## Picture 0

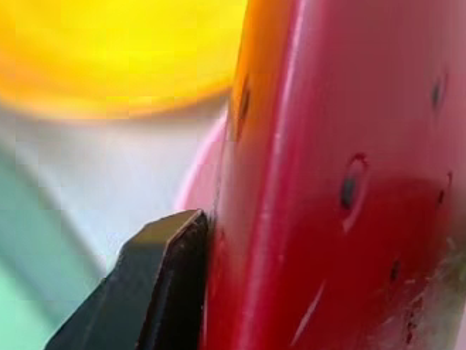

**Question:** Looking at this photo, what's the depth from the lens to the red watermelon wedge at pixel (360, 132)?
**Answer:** 6.4 cm

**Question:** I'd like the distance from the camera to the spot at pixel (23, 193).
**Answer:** 19.8 cm

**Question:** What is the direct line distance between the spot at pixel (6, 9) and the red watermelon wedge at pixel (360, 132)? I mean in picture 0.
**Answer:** 20.8 cm

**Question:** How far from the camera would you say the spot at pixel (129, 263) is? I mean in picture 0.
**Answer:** 7.4 cm

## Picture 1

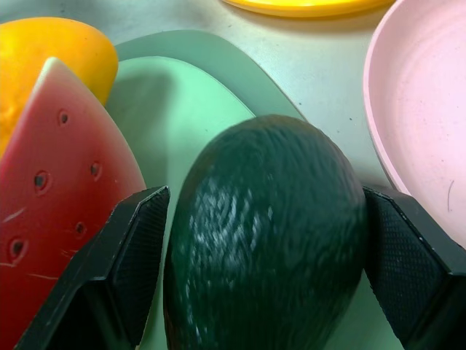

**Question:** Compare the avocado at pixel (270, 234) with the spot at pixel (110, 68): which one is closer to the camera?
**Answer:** The avocado at pixel (270, 234)

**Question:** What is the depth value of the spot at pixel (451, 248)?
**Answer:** 6.1 cm

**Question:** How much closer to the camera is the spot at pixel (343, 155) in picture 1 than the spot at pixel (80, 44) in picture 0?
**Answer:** 13.5 cm

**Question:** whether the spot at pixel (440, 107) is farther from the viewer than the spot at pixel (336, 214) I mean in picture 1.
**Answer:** Yes

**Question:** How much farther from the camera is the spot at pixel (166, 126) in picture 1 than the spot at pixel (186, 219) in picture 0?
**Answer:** 6.5 cm

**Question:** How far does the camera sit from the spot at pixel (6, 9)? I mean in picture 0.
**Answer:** 23.3 cm

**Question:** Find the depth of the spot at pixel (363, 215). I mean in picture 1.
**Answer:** 7.9 cm

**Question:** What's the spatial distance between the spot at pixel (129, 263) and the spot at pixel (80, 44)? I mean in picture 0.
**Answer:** 16.6 cm

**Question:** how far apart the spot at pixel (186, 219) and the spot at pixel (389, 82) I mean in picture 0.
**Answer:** 3.6 cm

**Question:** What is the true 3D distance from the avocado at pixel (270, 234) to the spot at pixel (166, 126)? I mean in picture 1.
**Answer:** 10.1 cm

